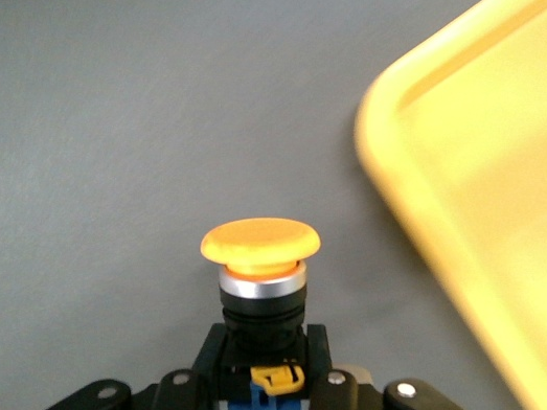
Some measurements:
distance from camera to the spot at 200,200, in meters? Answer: 0.245
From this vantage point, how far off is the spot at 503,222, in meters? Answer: 0.233
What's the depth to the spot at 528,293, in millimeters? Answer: 242
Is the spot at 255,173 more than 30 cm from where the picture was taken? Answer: No
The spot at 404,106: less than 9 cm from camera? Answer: No
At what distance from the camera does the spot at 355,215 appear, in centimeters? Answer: 24.2
